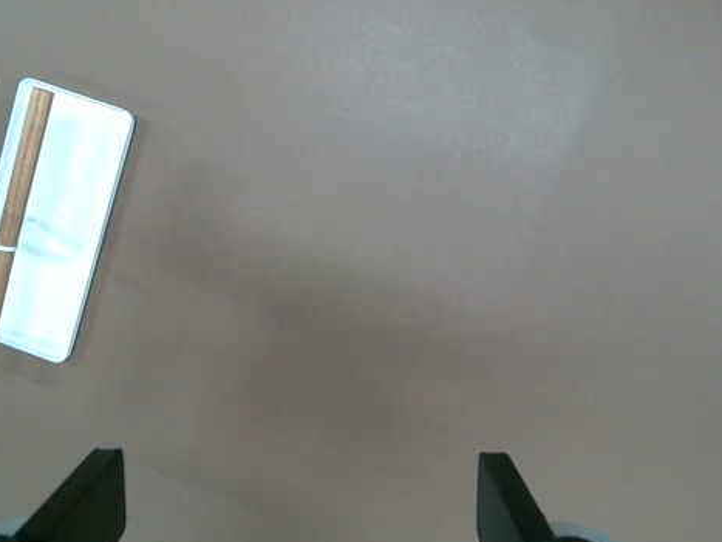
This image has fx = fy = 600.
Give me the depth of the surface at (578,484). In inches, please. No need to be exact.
Approximately 21 in.

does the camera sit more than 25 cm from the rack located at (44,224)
Yes.

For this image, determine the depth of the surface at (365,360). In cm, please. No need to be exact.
Approximately 54 cm.

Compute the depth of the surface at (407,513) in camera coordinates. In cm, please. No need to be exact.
Approximately 56 cm.

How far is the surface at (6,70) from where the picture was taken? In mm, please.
Approximately 507 mm.

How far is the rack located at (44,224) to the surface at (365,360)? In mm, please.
Approximately 314 mm.

